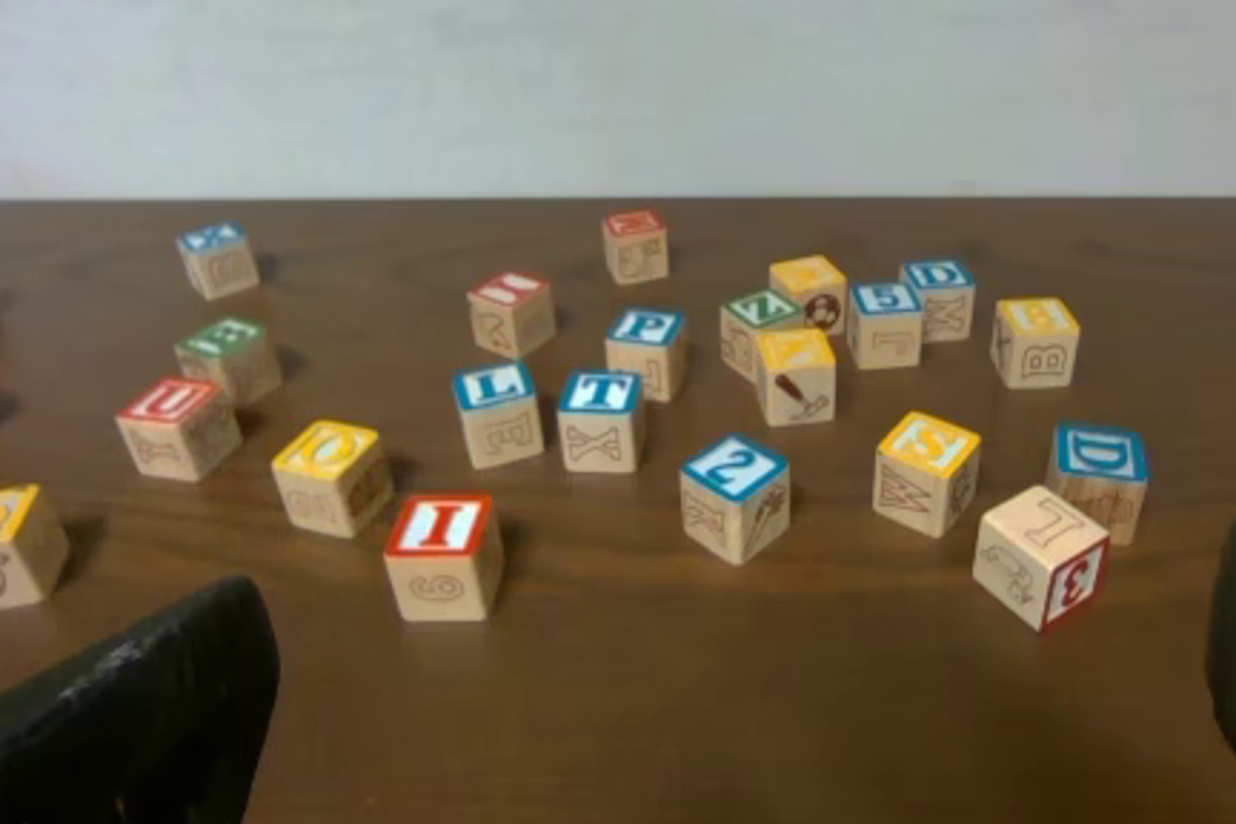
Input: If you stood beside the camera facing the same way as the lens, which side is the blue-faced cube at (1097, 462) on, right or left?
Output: Right.
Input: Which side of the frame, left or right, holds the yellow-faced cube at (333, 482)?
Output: Left.
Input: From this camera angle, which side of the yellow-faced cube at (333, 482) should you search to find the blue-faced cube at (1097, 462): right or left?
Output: Right.
